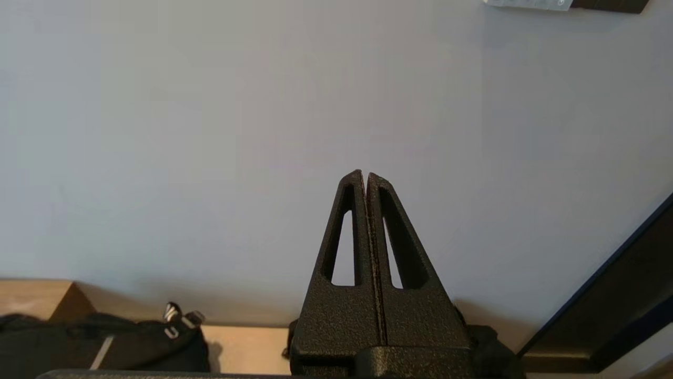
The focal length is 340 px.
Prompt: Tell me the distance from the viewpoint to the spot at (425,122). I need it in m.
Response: 0.451 m from the camera.

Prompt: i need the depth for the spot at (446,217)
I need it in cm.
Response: Close to 56.3 cm.

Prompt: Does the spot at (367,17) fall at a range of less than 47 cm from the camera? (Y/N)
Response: Y

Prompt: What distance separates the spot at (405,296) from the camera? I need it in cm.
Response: Roughly 8.1 cm.

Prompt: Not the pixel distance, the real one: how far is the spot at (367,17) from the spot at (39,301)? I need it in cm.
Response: Around 73.9 cm, point to point.

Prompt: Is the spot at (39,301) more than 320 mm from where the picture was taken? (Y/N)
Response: Y

